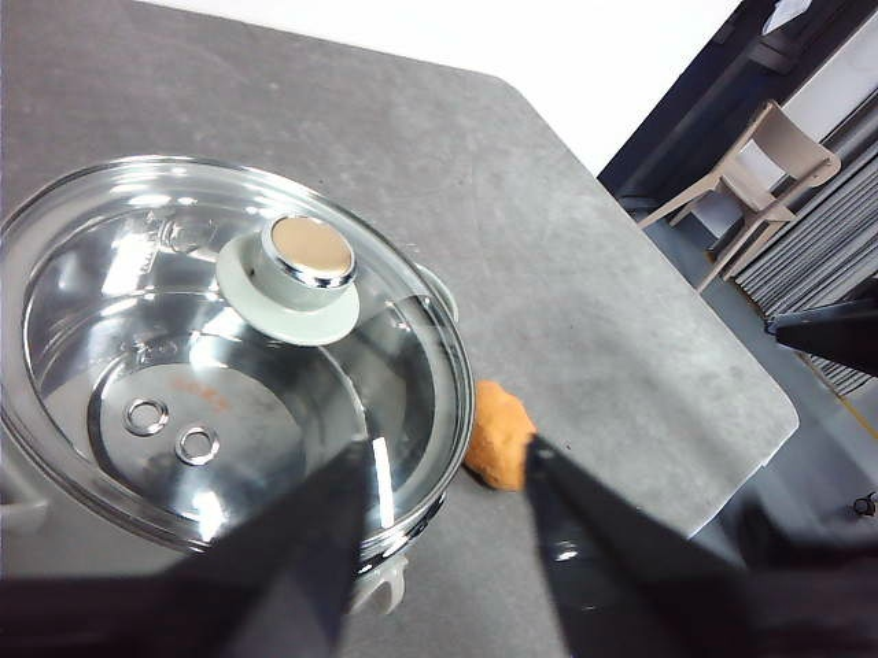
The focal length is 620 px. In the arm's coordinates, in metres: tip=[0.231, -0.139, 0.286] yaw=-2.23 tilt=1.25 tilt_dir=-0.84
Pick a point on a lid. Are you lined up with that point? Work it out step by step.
Lid: pixel (218, 343)
Where the gripper would land if lowered vertically: below the picture
Gap right in the picture: about -0.054 m
Gap up in the picture: about 0.215 m
Picture right, in the arm's axes = (cos(yaw), sin(yaw)) = (cos(-2.23), sin(-2.23)) = (-0.612, -0.790)
Picture up, in the arm's axes = (-sin(yaw), cos(yaw)) = (0.790, -0.612)
Move = gap right * picture right + gap up * picture up = -0.054 * (-0.612, -0.790) + 0.215 * (0.790, -0.612) = (0.203, -0.089) m
Goal = tip + move = (0.231, -0.139) + (0.203, -0.089) = (0.434, -0.228) m
Length of the move = sqrt(0.203^2 + (-0.089)^2) = 0.222 m
Lined up (within 0.02 m)? 0.222 >= 0.02, so no
